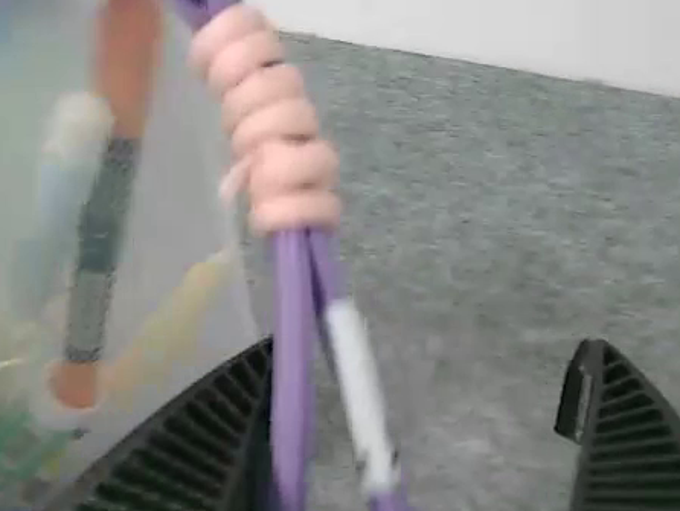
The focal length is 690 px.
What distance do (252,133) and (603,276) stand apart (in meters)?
0.28

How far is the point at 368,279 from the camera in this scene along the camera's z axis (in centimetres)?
34.6

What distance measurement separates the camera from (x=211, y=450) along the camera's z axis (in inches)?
3.79

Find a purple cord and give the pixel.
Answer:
(299, 290)

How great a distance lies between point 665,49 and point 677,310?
0.685 ft

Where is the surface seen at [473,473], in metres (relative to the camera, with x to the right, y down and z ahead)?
(0.052, 0.085, 0.273)

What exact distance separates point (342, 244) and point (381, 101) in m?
0.14

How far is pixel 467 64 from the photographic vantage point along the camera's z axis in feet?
1.62

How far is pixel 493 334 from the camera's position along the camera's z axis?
32.0cm

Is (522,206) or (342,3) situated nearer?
(522,206)

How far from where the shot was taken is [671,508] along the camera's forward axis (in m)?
0.09

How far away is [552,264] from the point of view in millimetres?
350

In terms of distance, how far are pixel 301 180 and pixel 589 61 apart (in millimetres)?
417

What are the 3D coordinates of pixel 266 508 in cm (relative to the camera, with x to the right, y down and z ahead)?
(-1.0, 3.5, 10.0)

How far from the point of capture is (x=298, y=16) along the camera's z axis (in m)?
0.52

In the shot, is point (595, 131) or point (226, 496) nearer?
point (226, 496)

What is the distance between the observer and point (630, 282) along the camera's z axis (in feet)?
1.12

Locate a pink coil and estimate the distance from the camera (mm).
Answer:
(269, 122), 112 mm

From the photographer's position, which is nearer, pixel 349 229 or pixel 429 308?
pixel 429 308
